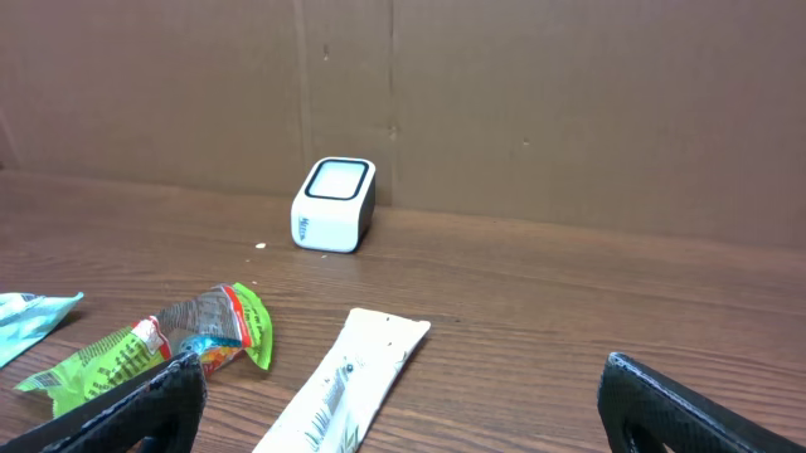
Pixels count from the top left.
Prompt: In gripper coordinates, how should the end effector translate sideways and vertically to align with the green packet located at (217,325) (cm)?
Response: left: 15.0 / down: 14.1

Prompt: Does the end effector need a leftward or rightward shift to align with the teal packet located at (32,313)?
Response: left

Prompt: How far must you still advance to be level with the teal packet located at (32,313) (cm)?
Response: 22.7

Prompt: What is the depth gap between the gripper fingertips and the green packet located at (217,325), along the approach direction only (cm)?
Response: 19.5

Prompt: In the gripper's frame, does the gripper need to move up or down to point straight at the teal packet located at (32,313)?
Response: down

